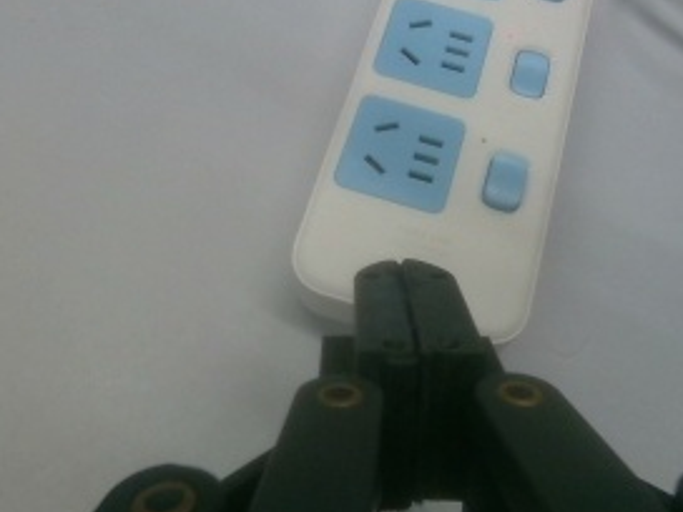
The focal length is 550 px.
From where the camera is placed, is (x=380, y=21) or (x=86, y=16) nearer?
(x=380, y=21)

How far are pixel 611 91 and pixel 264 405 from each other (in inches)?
6.98

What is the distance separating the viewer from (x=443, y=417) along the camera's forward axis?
0.260 ft

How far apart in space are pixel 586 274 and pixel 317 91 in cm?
11.9

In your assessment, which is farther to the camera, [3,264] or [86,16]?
[86,16]

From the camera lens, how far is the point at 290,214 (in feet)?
0.630

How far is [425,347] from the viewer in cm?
8.0

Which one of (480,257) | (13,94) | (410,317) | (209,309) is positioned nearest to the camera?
(410,317)

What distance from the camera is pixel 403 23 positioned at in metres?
0.184

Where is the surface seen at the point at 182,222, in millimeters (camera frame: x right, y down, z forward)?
(-55, -12, 190)

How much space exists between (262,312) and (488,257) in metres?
0.074

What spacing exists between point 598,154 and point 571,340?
0.073 metres

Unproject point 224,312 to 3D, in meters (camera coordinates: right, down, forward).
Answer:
(-0.038, 0.019, 0.180)

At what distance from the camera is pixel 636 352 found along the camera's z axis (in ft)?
0.592

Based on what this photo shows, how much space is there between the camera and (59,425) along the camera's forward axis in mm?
167

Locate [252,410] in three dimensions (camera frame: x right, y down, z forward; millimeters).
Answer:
(-28, 48, 170)

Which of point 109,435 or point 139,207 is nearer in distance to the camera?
point 109,435

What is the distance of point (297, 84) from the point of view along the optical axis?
21.0cm

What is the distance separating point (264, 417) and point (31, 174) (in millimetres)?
119

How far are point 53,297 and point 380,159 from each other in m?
0.115

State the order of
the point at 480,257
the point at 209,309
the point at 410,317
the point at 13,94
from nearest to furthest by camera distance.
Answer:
the point at 410,317
the point at 480,257
the point at 209,309
the point at 13,94

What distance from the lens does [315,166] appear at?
198mm

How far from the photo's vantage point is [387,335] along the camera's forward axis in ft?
0.279
